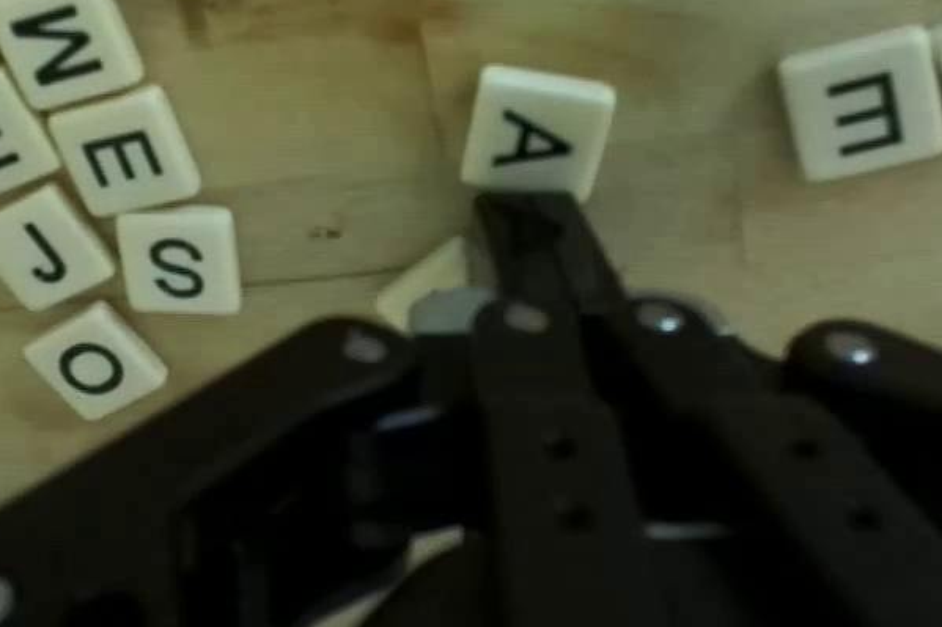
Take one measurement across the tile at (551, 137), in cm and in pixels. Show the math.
Physical size ≈ 2.0 cm
Edge pixels: (469, 124), (604, 146)
Apparent size = sqrt((604 - 469)^2 + (146 - 124)^2) = 137 px
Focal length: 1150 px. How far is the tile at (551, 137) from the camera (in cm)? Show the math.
Distance = focal length * physical size / apparent size = 1150 * 2.0 / 137 = 16.8 cm
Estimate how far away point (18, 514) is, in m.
0.095
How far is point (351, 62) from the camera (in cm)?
16.9
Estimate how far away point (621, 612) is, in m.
0.076
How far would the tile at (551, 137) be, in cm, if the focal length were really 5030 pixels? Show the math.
Distance = focal length * physical size / apparent size = 5030 * 2.0 / 137 = 73.4 cm
